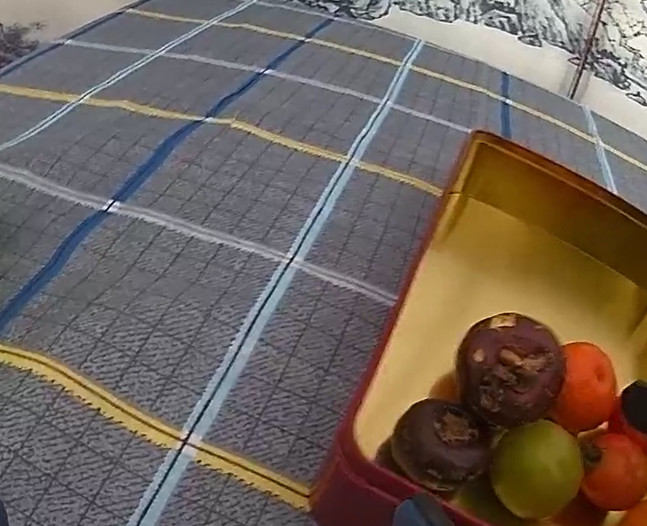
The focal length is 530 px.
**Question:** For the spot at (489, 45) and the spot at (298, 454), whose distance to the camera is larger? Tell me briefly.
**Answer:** The spot at (489, 45), by depth.

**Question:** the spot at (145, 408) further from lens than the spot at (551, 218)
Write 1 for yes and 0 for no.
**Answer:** 0

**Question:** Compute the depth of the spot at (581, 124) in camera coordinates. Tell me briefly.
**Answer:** About 50.6 cm.

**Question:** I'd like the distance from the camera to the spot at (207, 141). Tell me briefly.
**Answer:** Roughly 33.0 cm from the viewpoint.

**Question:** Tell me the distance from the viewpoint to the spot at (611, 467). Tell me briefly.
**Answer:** Maybe 18.0 cm.

